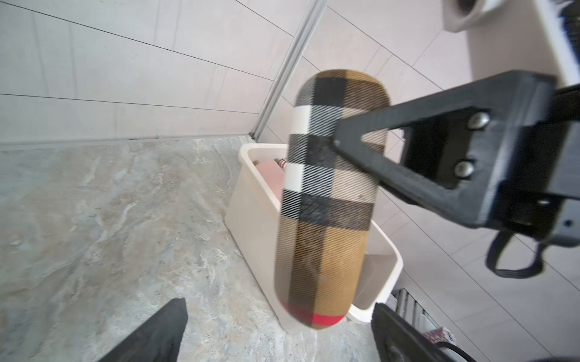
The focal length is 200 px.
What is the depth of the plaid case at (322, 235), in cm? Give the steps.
Actual size ≈ 14.6 cm
Edges: (309, 326), (346, 70)
Apparent size = sqrt((346 - 309)^2 + (326 - 70)^2) = 259 px
Depth = focal length * actual size / apparent size = 200 * 14.6 / 259 = 11.3 cm
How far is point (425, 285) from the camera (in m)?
0.587
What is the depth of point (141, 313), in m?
0.280
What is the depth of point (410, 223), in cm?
57.5
